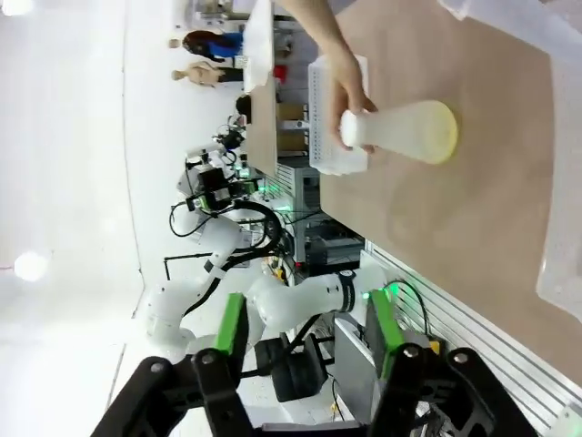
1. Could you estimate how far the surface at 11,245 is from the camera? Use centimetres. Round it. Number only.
339
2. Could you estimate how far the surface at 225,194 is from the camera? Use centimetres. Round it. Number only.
66
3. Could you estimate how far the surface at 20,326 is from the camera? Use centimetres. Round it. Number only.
305
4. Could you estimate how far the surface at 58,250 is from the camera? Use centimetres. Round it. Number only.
363
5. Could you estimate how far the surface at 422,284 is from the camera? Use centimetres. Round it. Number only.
80
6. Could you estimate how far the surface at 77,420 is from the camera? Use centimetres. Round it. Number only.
208
